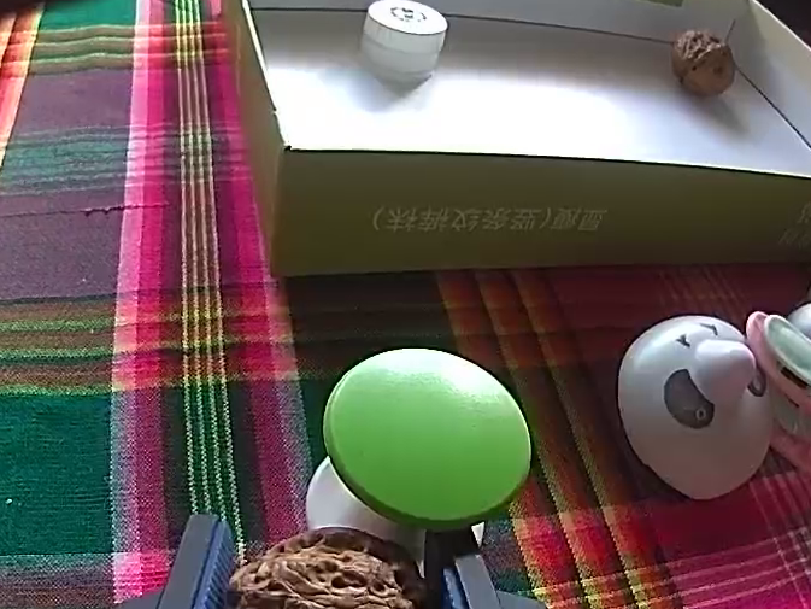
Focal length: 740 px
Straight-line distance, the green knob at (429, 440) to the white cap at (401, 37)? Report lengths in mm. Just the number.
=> 158
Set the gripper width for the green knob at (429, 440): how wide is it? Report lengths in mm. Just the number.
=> 33
